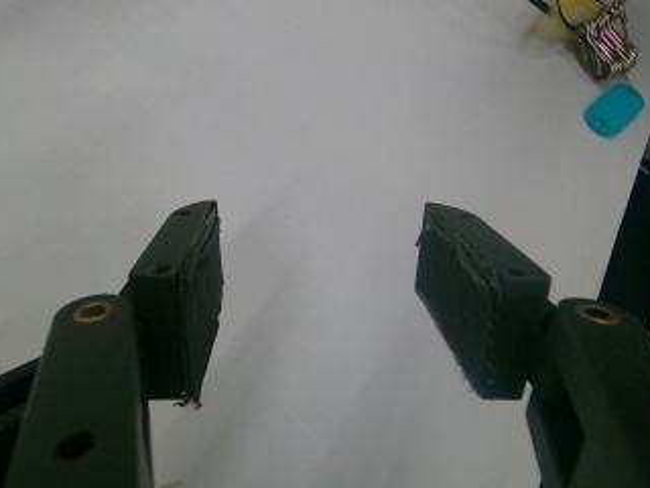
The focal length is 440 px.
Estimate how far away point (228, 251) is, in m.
0.170
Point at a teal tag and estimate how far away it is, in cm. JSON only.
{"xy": [616, 106], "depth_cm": 25.3}
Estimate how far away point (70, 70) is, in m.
0.186
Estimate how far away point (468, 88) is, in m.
0.239
